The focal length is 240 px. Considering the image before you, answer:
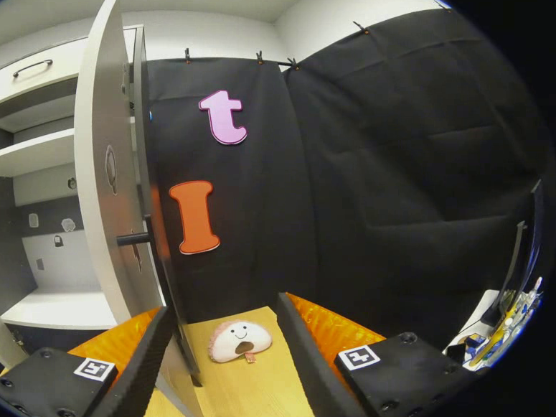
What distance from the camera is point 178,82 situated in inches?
30.25

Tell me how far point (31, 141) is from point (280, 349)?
0.89 meters

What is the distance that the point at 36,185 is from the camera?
0.38 m

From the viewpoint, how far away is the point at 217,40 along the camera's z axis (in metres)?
0.97

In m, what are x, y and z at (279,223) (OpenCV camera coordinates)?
(0.008, 0.072, 0.973)

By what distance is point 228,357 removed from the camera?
52.2cm

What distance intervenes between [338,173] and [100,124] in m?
0.96

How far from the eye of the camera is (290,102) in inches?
42.06

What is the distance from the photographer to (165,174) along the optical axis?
73.2 centimetres

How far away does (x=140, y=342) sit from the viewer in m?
0.08

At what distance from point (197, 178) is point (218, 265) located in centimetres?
38.3

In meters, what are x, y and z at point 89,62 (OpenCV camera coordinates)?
(-0.130, -0.131, 0.094)

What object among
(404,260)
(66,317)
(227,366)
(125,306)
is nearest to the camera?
(125,306)

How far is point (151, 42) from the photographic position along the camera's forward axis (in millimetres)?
768

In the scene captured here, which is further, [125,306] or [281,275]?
[281,275]

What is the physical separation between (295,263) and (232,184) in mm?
486

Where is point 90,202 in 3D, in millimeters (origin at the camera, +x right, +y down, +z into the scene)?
(-116, -4, 109)

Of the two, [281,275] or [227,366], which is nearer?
[227,366]

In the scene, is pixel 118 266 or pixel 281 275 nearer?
pixel 118 266

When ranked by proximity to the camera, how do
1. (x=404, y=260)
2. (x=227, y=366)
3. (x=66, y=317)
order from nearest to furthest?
1. (x=66, y=317)
2. (x=227, y=366)
3. (x=404, y=260)

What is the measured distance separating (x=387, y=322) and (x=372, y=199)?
59.6 cm

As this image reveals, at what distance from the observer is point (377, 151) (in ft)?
2.80

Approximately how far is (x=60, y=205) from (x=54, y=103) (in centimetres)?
34.2
